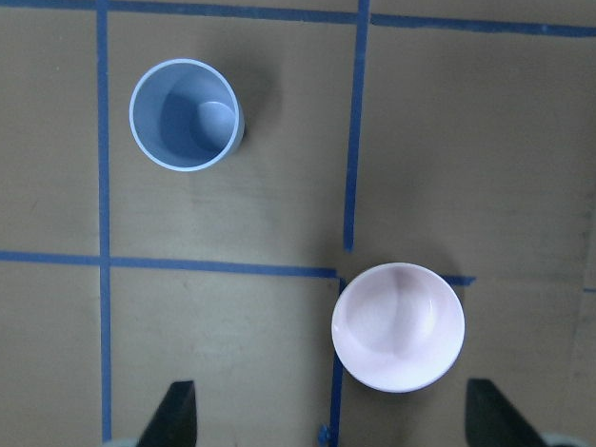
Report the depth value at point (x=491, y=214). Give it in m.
0.425 m
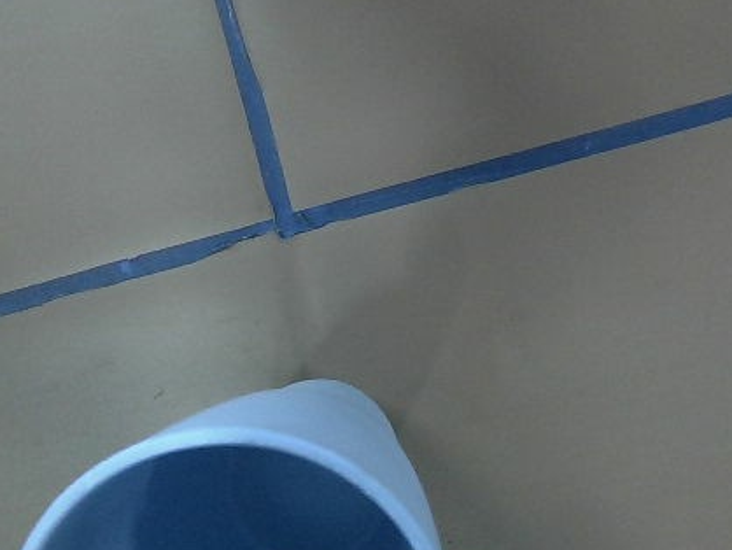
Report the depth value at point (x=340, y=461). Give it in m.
0.140 m
